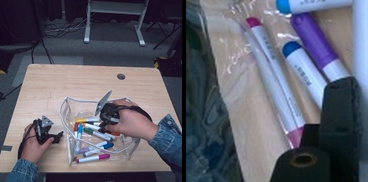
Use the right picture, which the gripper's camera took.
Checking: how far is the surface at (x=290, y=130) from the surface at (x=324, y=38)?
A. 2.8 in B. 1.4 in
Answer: A
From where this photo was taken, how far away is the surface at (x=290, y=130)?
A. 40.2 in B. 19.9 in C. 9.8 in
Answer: C
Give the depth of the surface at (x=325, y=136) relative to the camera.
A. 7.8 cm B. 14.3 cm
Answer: A
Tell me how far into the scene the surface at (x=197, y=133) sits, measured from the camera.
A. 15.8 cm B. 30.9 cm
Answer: B
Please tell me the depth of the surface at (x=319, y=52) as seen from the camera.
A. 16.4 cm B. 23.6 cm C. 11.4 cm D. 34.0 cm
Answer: B
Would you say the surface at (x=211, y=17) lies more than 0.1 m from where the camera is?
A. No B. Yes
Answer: B
